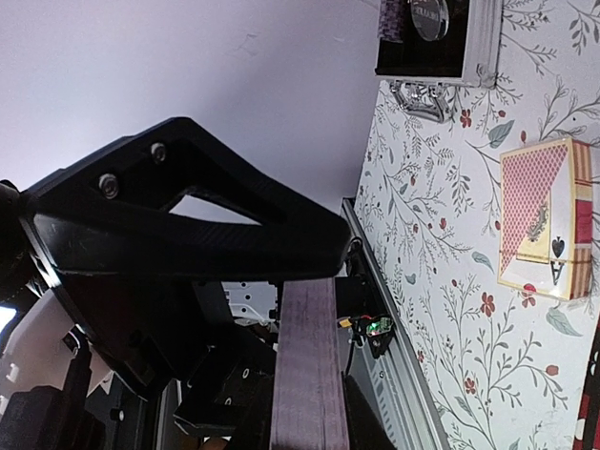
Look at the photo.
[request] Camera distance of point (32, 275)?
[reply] roughly 12.6 centimeters
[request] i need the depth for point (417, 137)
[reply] roughly 34.8 centimeters
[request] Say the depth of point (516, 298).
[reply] roughly 19.5 centimeters
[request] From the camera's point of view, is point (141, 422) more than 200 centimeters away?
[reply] yep
